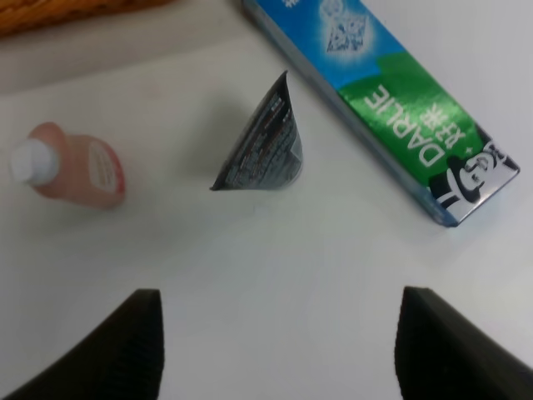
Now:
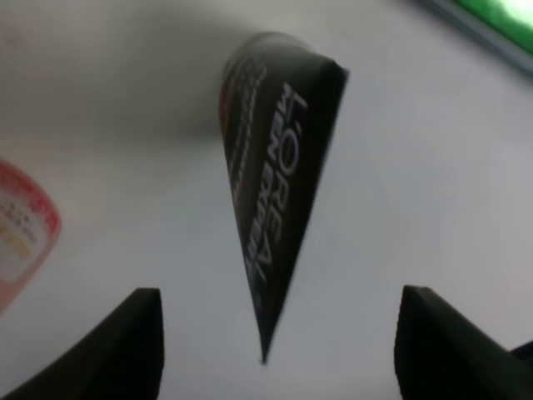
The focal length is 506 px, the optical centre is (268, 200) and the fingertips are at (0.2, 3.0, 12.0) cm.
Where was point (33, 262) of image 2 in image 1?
[104, 191]
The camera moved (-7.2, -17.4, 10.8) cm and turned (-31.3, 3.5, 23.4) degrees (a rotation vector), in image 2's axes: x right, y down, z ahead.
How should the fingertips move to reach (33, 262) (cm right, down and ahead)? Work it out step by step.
In image 1: (104, 191)
Lens distortion: small
With the camera's turn undone = (104, 191) rotated by (31.3, -3.5, -23.4) degrees = (-7, -22)
Shift in y = -22 - 262 = -284 px
Pixels from centre = -22 - 200 = -222 px
Depth = (focal length * move down - pixels from centre * move ahead) / shift = (506 * (-17.4) - (-222) * 10.8) / (-284) = (-8804.4 - (-2397.6)) / (-284) = -6406.8 / (-284) = 22.6 cm
Right of the camera ≈ -10.3 cm
Down from the camera ≈ 2.7 cm
Offset = (right, down, depth) - fingertips = (-10.3, 2.7, 22.6) - (0.2, 3.0, 12.0) = (-10.5, -0.3, 10.6) cm
Between the fingers? no
